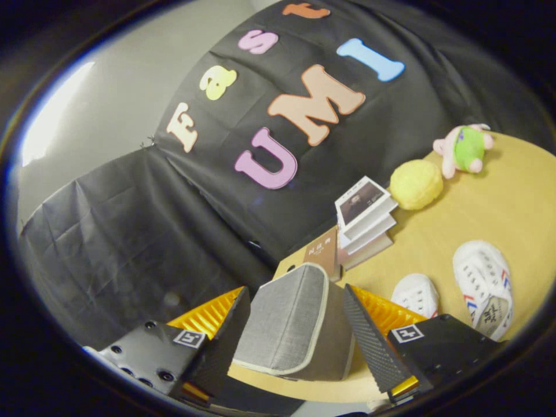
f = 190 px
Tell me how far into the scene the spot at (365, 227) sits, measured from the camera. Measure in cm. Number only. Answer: 47.9
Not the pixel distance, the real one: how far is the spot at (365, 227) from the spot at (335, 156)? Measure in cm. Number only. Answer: 50.9
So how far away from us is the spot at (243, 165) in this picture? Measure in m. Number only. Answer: 1.083
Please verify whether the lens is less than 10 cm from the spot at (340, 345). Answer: Nope.
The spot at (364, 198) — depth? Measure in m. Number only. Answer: 0.570
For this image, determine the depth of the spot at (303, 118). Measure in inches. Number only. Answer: 32.0
